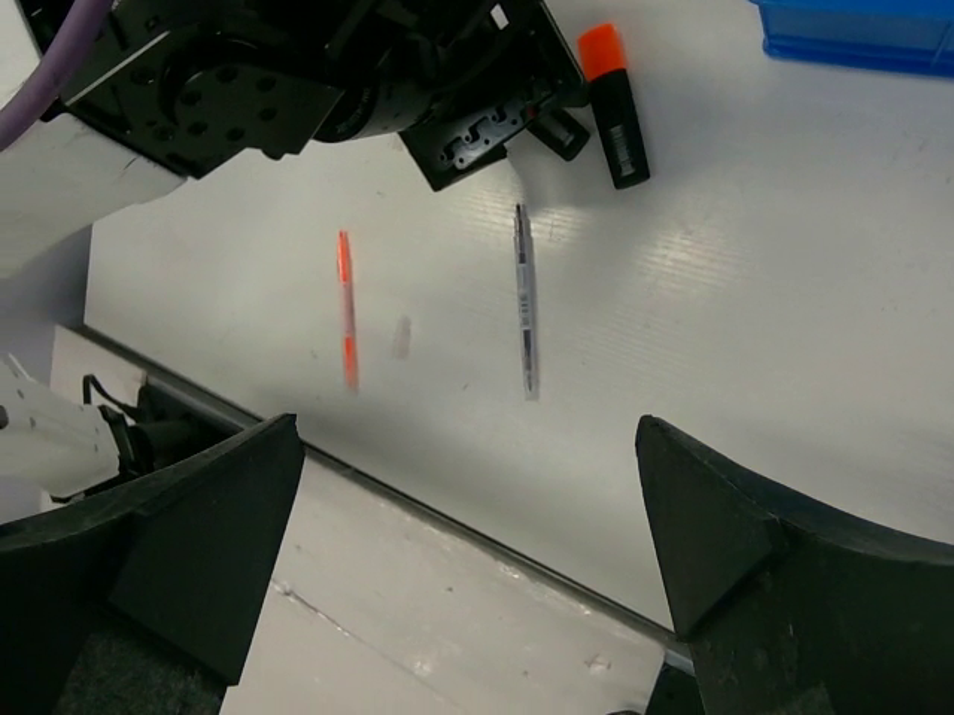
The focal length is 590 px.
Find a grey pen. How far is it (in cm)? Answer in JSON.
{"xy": [522, 298], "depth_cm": 43.1}
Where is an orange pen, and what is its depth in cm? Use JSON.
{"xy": [346, 306], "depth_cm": 51.7}
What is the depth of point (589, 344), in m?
0.41
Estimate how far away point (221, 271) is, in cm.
59.5
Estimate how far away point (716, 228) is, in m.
0.37
